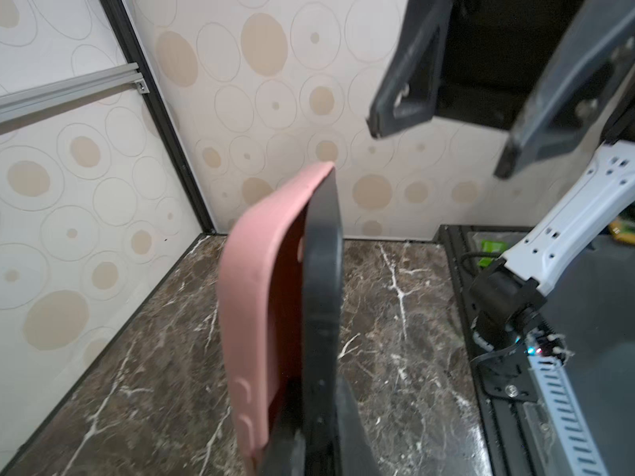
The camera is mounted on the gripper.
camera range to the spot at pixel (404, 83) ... 12.0 centimeters.
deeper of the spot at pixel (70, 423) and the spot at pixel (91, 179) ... The spot at pixel (91, 179).
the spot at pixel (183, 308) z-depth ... 62.3 centimeters.
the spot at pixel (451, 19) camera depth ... 14.2 centimeters.
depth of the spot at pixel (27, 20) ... 45.2 centimeters.
